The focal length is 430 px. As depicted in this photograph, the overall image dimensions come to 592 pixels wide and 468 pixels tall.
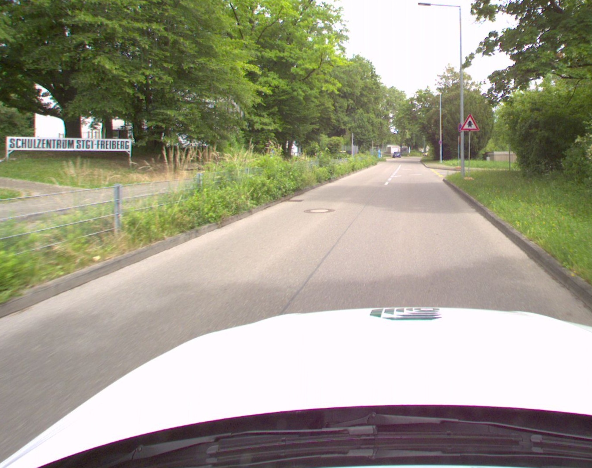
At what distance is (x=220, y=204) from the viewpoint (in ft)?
31.3

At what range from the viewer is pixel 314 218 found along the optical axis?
9834mm

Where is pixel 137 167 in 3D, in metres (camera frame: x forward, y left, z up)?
(20.70, 6.69, 3.02)

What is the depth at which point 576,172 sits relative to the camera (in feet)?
36.6

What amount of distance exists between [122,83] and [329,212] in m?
12.4

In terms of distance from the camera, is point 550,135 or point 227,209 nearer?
point 227,209

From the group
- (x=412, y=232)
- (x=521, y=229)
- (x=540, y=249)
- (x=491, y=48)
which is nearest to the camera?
(x=540, y=249)

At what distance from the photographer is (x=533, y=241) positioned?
5.95m

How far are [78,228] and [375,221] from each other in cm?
503

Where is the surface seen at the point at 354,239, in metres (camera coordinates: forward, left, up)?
(7.36, -1.02, -0.11)

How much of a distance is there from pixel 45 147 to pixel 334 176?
11455mm

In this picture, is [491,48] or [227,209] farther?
[491,48]

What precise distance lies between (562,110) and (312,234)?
1238cm

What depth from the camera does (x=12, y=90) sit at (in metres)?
24.1

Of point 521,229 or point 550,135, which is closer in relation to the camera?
point 521,229

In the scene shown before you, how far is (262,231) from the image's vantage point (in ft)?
28.1

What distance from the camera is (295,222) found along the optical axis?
368 inches

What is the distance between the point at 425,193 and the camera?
14.3 meters

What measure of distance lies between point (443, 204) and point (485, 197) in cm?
123

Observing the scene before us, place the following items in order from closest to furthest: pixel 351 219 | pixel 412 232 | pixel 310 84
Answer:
1. pixel 412 232
2. pixel 351 219
3. pixel 310 84

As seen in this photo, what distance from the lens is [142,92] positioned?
22.1 metres

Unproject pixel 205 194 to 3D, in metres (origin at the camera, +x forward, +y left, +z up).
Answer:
(9.11, 1.70, 0.82)

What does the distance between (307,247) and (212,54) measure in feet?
58.8
